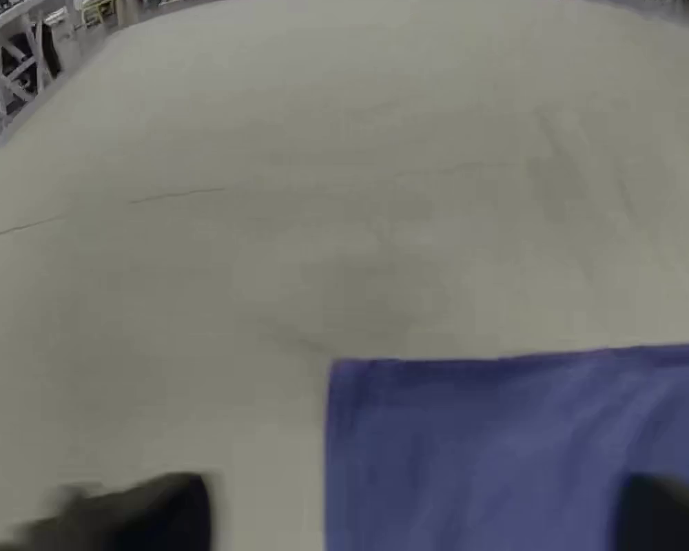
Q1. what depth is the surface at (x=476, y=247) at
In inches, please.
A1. 11.1 inches

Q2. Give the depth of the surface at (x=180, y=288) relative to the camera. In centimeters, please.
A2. 29.4 centimeters

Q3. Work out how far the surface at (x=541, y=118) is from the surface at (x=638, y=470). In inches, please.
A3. 14.8 inches

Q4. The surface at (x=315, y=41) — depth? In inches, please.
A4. 23.2 inches

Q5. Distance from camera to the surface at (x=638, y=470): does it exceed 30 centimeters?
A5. no

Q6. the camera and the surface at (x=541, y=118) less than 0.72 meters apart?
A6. yes

